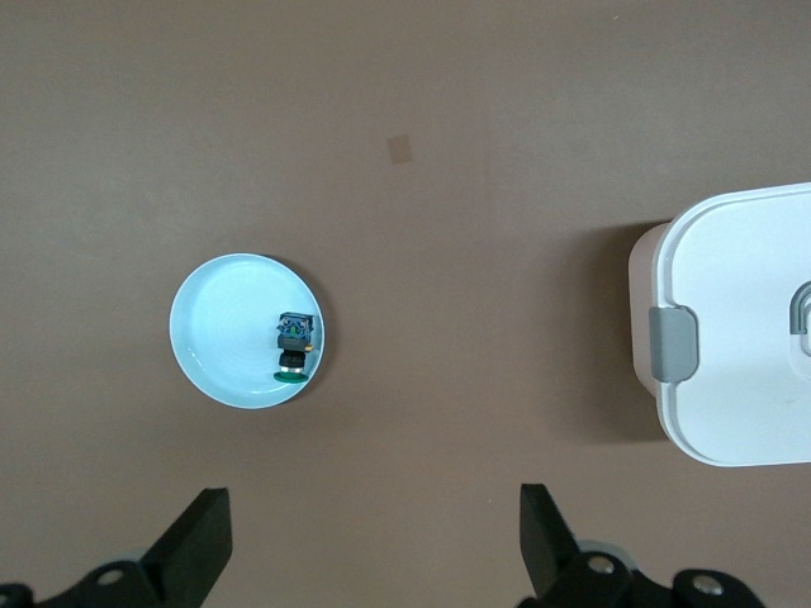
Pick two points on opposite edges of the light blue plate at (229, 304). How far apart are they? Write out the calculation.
Physical size ≈ 18.4 cm
Edges: (247, 253), (247, 408)
Size in pixels = 408 - 253 = 155 px
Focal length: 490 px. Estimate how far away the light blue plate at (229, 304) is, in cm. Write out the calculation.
Depth = focal length * physical size / size in pixels = 490 * 18.4 / 155 = 58.2 cm
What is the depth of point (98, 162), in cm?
57.0
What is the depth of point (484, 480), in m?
0.598
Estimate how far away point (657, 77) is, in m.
0.519
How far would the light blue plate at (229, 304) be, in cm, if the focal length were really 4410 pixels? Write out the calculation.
Depth = focal length * physical size / size in pixels = 4410 * 18.4 / 155 = 523.5 cm
